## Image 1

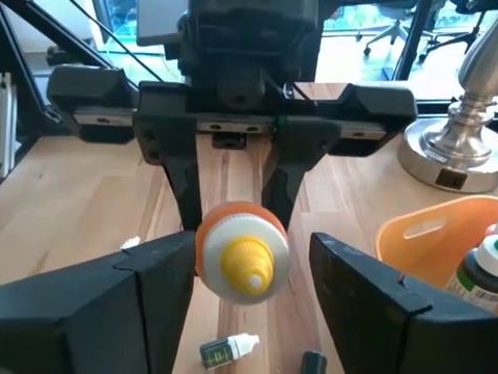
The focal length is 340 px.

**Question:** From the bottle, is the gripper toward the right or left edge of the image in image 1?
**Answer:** left

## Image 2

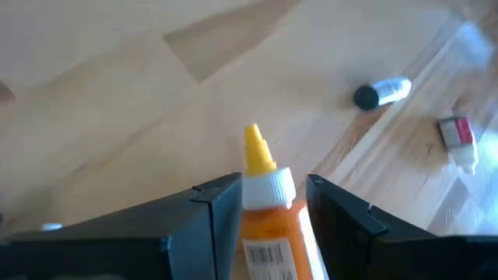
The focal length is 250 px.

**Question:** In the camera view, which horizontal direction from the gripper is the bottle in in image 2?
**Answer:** right

